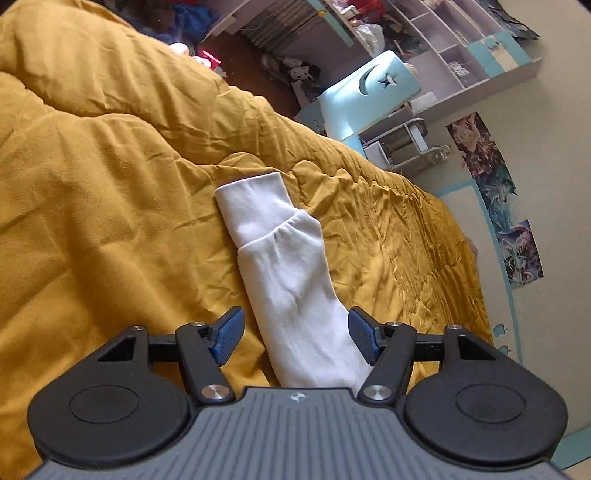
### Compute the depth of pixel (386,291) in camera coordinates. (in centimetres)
47.6

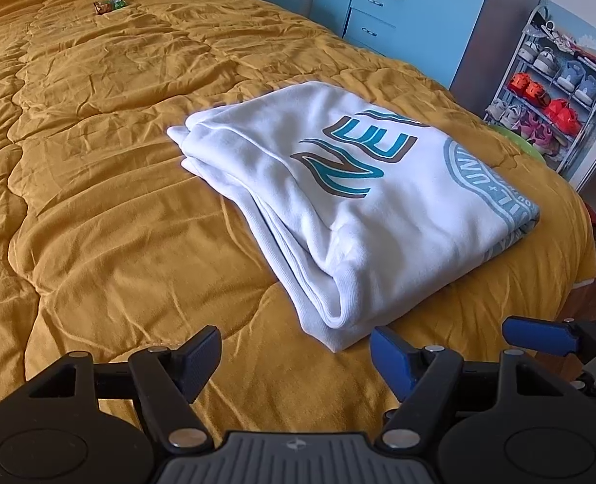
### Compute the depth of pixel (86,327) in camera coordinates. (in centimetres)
18.8

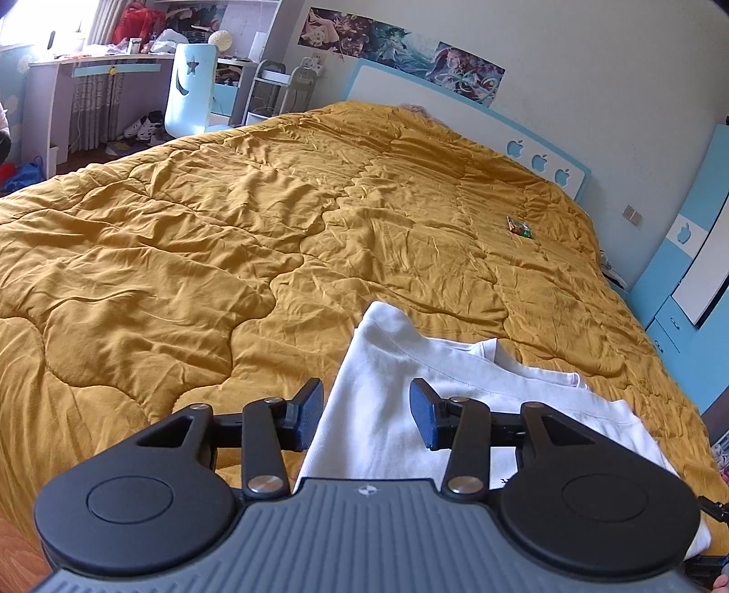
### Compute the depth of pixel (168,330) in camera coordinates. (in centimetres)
25.6

